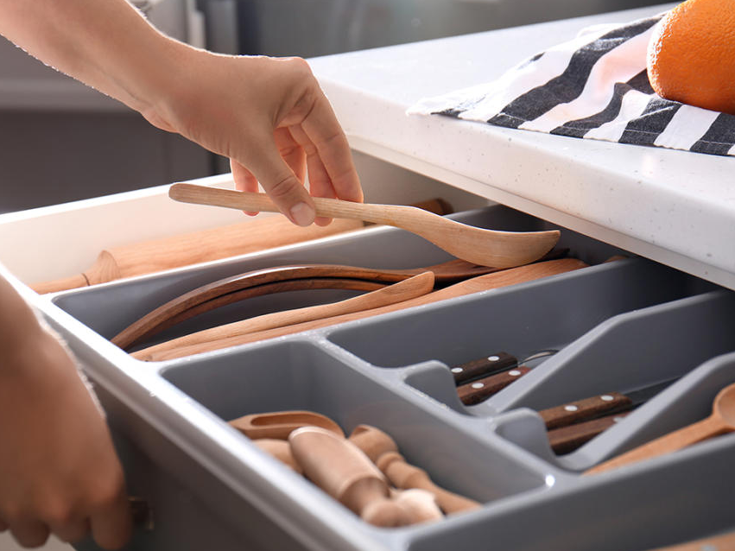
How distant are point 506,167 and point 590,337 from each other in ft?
0.58

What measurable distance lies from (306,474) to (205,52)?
1.26ft

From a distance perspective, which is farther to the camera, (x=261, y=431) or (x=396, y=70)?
(x=396, y=70)

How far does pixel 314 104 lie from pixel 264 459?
1.27 feet

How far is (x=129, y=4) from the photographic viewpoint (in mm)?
731

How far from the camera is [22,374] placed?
44 cm

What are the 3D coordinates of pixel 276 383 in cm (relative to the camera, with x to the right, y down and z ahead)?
(-6, 7, 68)

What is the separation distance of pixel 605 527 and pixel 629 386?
24 centimetres

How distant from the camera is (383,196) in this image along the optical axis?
1073mm

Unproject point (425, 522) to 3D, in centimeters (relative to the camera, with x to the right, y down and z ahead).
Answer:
(3, 12, 49)

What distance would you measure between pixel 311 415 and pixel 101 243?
0.39 metres

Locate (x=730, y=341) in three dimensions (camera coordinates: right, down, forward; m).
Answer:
(0.26, 0.05, 0.76)

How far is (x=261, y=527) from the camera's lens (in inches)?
19.4

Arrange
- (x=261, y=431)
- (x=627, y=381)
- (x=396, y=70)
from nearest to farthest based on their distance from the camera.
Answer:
(x=261, y=431), (x=627, y=381), (x=396, y=70)

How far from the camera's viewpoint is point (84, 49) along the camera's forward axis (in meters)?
0.73

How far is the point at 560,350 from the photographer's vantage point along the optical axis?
0.76 metres

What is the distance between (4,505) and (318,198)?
402 mm

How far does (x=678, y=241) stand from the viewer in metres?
0.69

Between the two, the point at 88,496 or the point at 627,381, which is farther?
the point at 627,381

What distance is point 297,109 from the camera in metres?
0.82

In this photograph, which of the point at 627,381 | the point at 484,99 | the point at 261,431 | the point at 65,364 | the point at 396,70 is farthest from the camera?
the point at 396,70

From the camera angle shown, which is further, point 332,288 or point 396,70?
point 396,70

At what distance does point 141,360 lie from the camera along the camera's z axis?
0.68 metres
